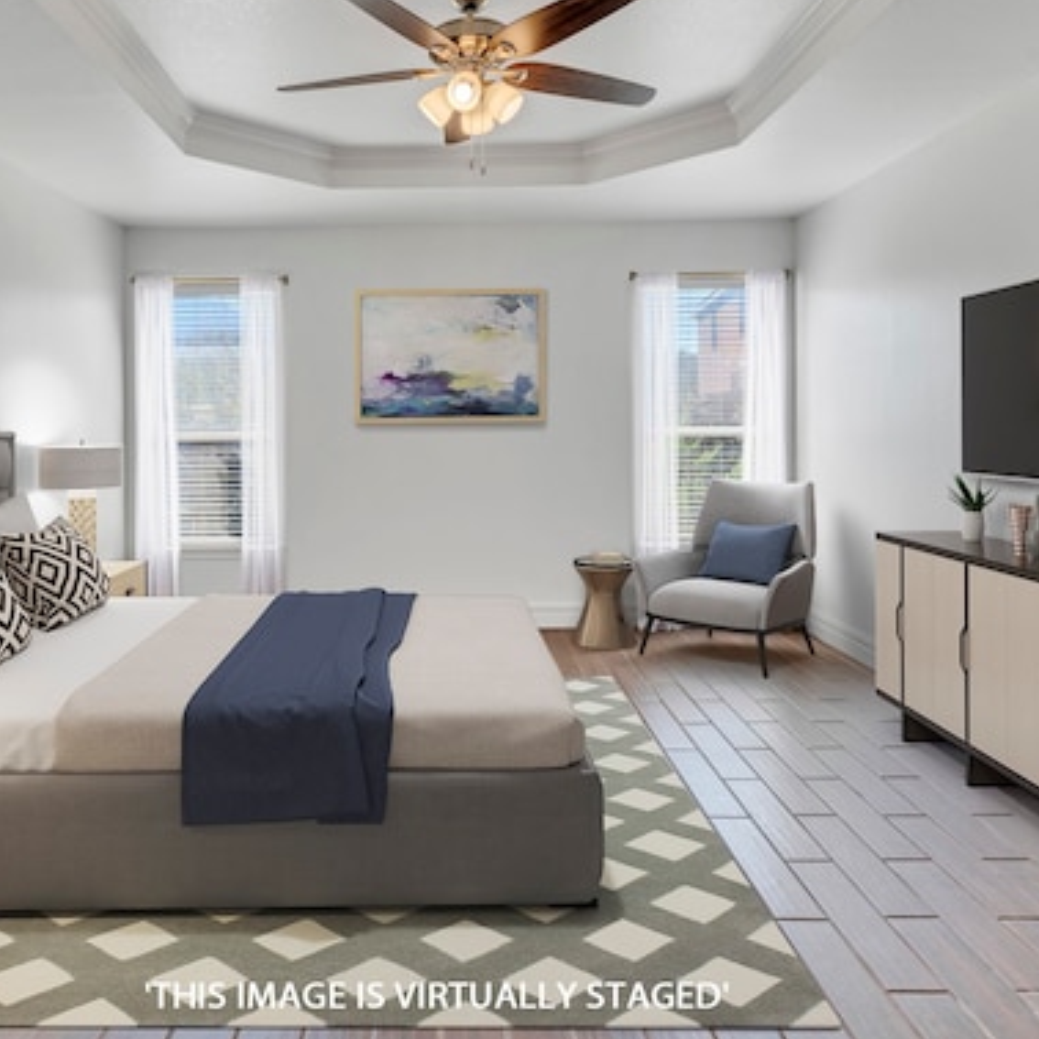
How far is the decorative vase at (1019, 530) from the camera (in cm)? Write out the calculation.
Edges: (1020, 502), (1016, 557)
Actual size ≈ 19.7 cm
Size in pixels = sqrt((1020 - 1016)^2 + (557 - 502)^2) = 55 px
Focal length ≈ 1020 px
Depth = focal length * actual size / size in pixels = 1020 * 19.7 / 55 = 365.3 cm
